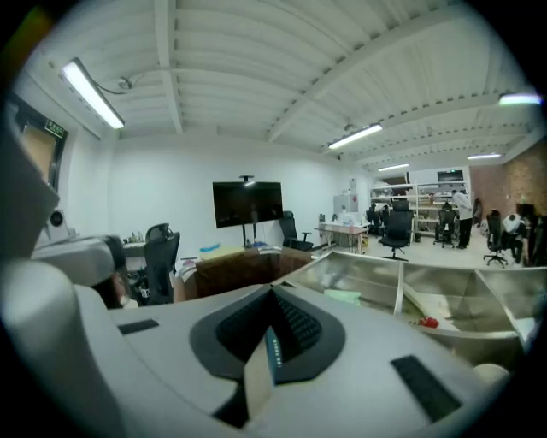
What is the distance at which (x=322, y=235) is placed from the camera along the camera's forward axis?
370.4 cm

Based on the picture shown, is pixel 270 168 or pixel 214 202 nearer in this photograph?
pixel 214 202

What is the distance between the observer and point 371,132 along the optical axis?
171.8cm

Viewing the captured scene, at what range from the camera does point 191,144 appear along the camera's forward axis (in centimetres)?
220.6

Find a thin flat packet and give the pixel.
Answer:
[266, 359]

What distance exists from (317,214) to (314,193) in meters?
0.590

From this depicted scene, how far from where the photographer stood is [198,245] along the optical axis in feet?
7.951

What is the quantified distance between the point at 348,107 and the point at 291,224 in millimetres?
2684

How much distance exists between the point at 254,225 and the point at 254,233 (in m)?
0.189

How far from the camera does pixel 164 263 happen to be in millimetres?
1134

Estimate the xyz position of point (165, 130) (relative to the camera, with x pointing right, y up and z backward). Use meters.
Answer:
(-2.188, 1.827, -1.888)

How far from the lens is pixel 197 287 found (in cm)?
44.2

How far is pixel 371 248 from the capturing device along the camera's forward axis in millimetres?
3290

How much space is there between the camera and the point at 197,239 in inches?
94.71

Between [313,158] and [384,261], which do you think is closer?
[384,261]

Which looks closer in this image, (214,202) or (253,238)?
(214,202)

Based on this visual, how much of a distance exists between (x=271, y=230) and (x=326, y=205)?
6.212 ft

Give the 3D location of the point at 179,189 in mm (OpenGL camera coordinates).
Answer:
(-1814, 591, -2207)
